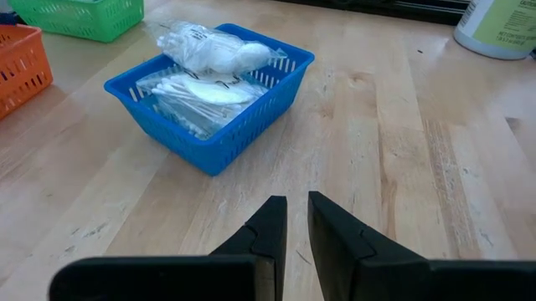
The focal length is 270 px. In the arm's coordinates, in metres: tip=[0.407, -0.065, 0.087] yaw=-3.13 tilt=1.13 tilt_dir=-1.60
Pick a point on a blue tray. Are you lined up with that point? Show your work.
Blue tray: at (209, 143)
Where the gripper would land if lowered straight down: (274, 280)
Error right in the image: about -0.047 m
Error up in the image: about 0.066 m
Image right, in the arm's axes = (cos(yaw), sin(yaw)) = (cos(-3.13), sin(-3.13)) = (-1.000, -0.012)
Image up, in the arm's axes = (-sin(yaw), cos(yaw)) = (0.012, -1.000)
Move = error right * image right + error up * image up = -0.047 * (-1.000, -0.012) + 0.066 * (0.012, -1.000) = (0.048, -0.065) m
Target = tip + move = (0.407, -0.065) + (0.048, -0.065) = (0.455, -0.130) m
Length of the move = sqrt(0.048^2 + (-0.065)^2) = 0.081 m
Lined up (within 0.02 m)? 0.081 >= 0.02, so no
